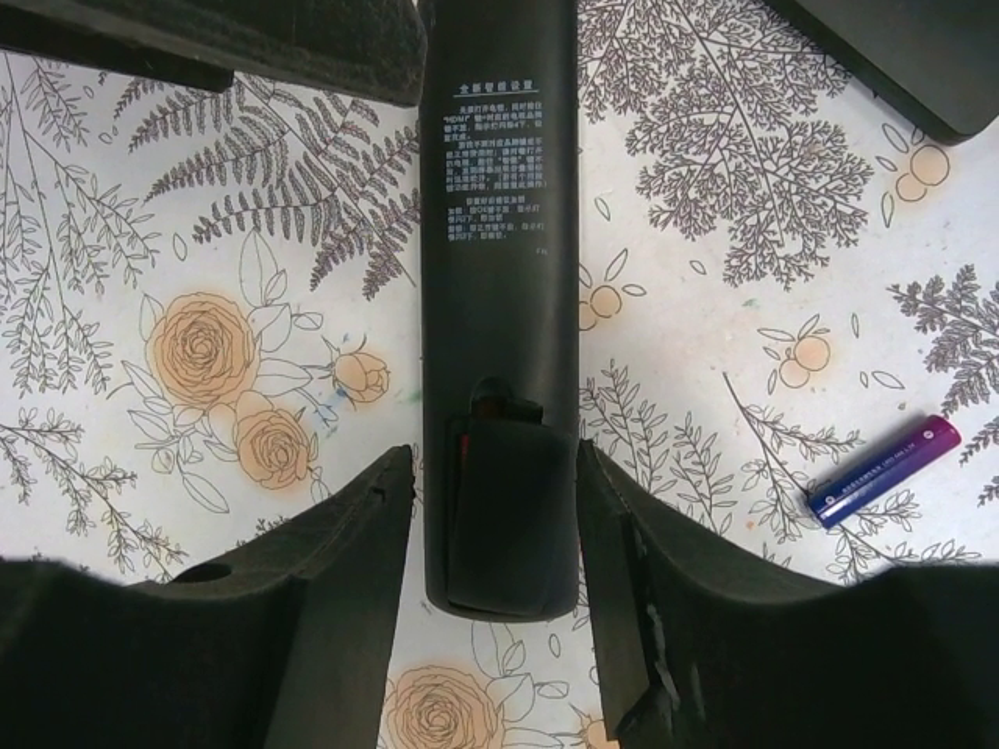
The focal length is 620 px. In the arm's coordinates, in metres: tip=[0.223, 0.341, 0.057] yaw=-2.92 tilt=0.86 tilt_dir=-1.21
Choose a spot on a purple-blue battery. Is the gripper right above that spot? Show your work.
Purple-blue battery: at (934, 437)
Where the gripper would land: (502, 453)
Offset right in the image ~ 0.115 m
Offset up in the image ~ 0.004 m
Image right, in the arm's axes = (cos(yaw), sin(yaw)) = (cos(-2.92), sin(-2.92)) = (-0.976, -0.220)
Image up, in the arm's axes = (-sin(yaw), cos(yaw)) = (0.220, -0.976)
Move = offset right * image right + offset up * image up = 0.115 * (-0.976, -0.220) + 0.004 * (0.220, -0.976) = (-0.111, -0.029) m
New position = tip + move = (0.223, 0.341) + (-0.111, -0.029) = (0.112, 0.312) m
Length of the move = sqrt((-0.111)**2 + (-0.029)**2) = 0.115 m
Lined up (within 0.02 m)? 0.115 >= 0.02, so no
